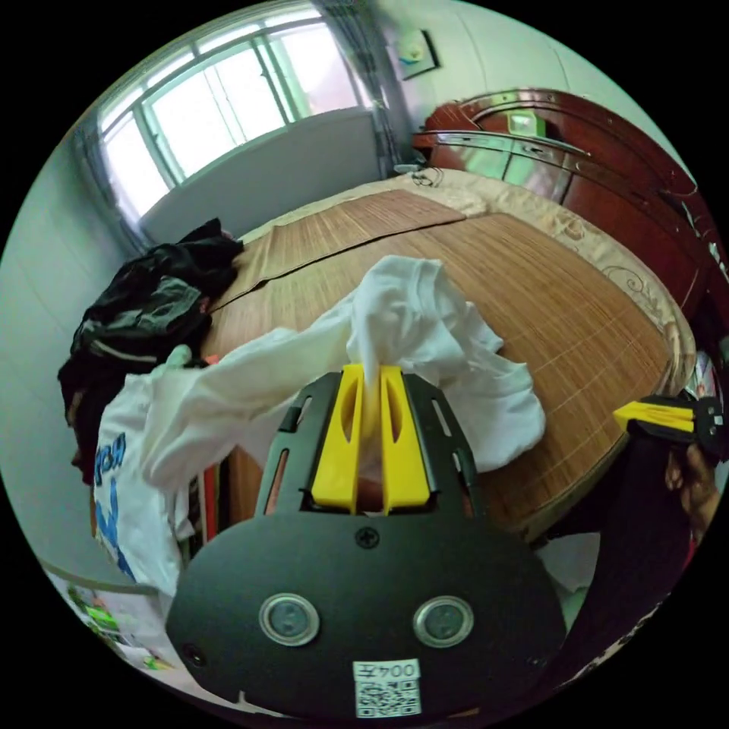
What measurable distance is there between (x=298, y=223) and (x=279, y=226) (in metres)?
0.155

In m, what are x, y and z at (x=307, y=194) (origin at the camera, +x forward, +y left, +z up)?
(1.516, 0.537, 1.618)

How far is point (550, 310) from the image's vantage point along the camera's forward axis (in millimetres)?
336

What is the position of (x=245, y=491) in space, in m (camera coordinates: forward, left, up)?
(0.283, 0.197, -0.196)

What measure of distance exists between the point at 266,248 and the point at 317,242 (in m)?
0.266

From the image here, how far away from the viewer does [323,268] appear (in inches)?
23.04

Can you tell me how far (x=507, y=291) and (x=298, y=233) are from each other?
2.958 ft

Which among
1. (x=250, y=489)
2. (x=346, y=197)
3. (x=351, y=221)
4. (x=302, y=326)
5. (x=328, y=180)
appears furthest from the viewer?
(x=328, y=180)

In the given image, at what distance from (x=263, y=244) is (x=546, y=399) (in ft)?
3.939

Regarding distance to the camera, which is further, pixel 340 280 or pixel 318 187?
pixel 318 187

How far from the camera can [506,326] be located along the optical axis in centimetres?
34.5

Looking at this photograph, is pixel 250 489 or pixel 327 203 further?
pixel 327 203

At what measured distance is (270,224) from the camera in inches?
43.22

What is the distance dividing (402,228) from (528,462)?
2.453 feet

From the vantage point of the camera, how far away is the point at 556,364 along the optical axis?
278 millimetres

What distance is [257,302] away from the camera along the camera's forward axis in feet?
1.887

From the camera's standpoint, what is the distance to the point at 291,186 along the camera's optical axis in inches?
56.33

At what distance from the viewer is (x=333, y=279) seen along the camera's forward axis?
0.539 meters

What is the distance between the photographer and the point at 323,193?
1.545m

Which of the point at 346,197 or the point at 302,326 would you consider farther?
the point at 346,197

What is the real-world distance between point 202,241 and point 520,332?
1.195 m

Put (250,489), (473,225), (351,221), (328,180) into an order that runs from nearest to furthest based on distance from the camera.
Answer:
(250,489) < (473,225) < (351,221) < (328,180)

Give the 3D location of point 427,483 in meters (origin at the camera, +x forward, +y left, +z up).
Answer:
(0.065, -0.021, -0.038)
